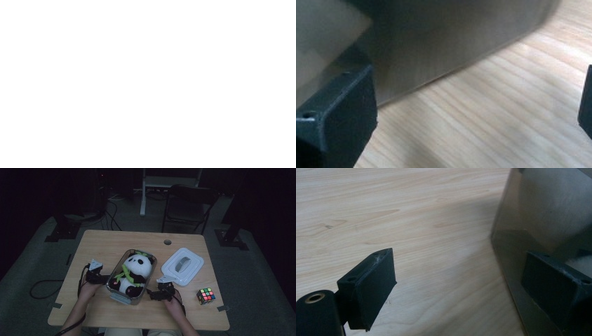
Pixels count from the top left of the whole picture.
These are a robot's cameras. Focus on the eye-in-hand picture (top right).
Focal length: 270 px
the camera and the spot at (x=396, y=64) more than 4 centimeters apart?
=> yes
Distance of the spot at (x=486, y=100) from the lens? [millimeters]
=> approx. 134 millimeters
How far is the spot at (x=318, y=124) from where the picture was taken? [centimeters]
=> approx. 6.3 centimeters
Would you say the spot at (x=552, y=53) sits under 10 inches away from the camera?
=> yes
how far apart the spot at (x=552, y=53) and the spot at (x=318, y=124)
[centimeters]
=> approx. 12.4 centimeters
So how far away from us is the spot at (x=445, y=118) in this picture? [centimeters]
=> approx. 13.2 centimeters
